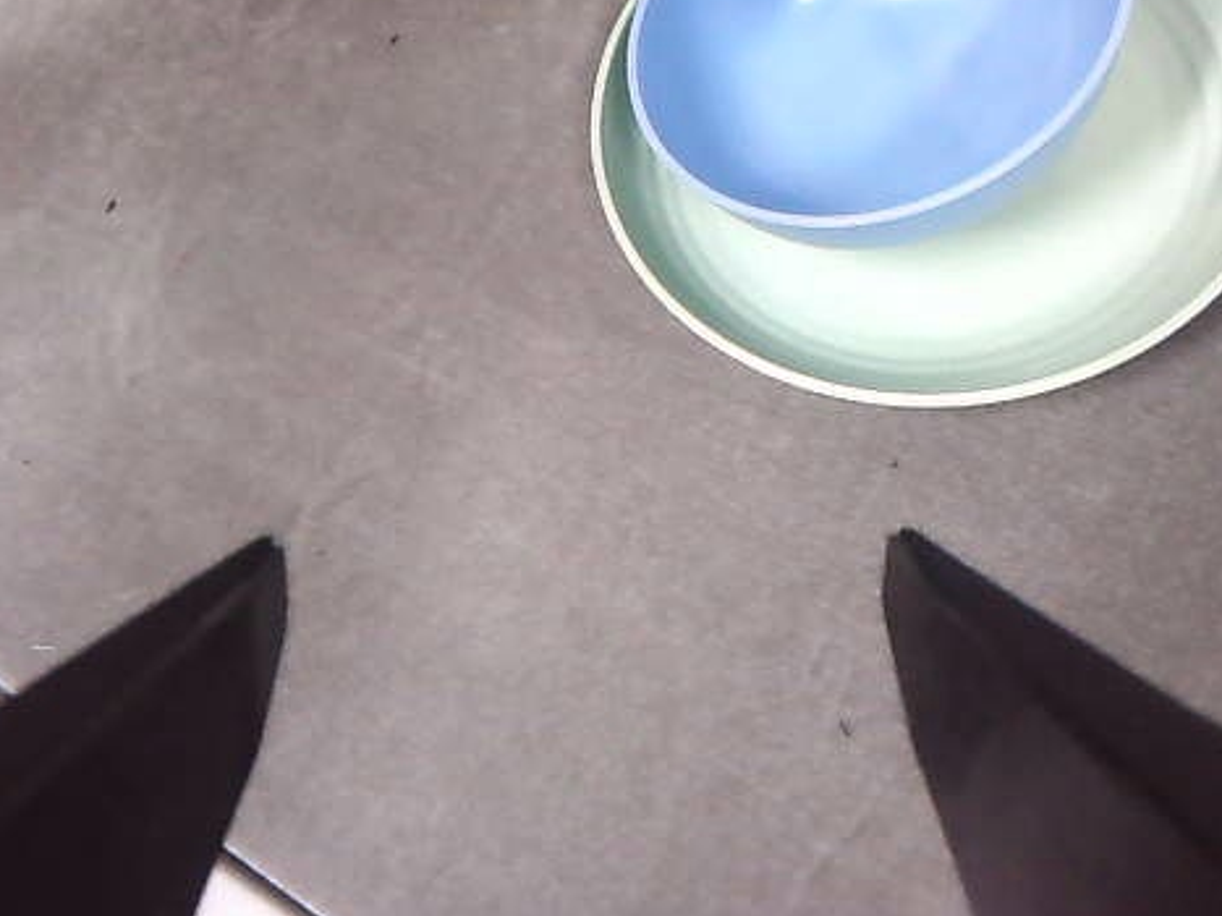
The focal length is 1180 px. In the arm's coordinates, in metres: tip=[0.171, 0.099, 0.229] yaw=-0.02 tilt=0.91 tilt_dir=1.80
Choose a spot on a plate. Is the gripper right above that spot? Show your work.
Plate: pixel (1139, 226)
Spot straight below the gripper: (824, 793)
Error right in the picture ≈ 0.101 m
Error up in the picture ≈ 0.144 m
Picture right, in the arm's axes = (cos(yaw), sin(yaw)) = (cos(-0.02), sin(-0.02)) = (1.000, -0.020)
Picture up, in the arm's axes = (-sin(yaw), cos(yaw)) = (0.020, 1.000)
Move = error right × picture right + error up × picture up = 0.101 × (1.000, -0.020) + 0.144 × (0.020, 1.000) = (0.104, 0.142) m
Goal = tip + move = (0.171, 0.099) + (0.104, 0.142) = (0.275, 0.241) m
Distance to move = √(0.104² + 0.142²) = 0.176 m
Lined up (within 0.02 m)? 0.176 ≥ 0.02, so no
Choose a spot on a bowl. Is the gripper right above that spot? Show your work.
Bowl: pixel (877, 19)
Spot straight below the gripper: (824, 793)
Error right in the picture ≈ 0.038 m
Error up in the picture ≈ 0.226 m
Picture right, in the arm's axes = (cos(yaw), sin(yaw)) = (cos(-0.02), sin(-0.02)) = (1.000, -0.020)
Picture up, in the arm's axes = (-sin(yaw), cos(yaw)) = (0.020, 1.000)
Move = error right × picture right + error up × picture up = 0.038 × (1.000, -0.020) + 0.226 × (0.020, 1.000) = (0.043, 0.225) m
Goal = tip + move = (0.171, 0.099) + (0.043, 0.225) = (0.214, 0.324) m
Distance to move = √(0.043² + 0.225²) = 0.229 m
Lined up (within 0.02 m)? 0.229 ≥ 0.02, so no
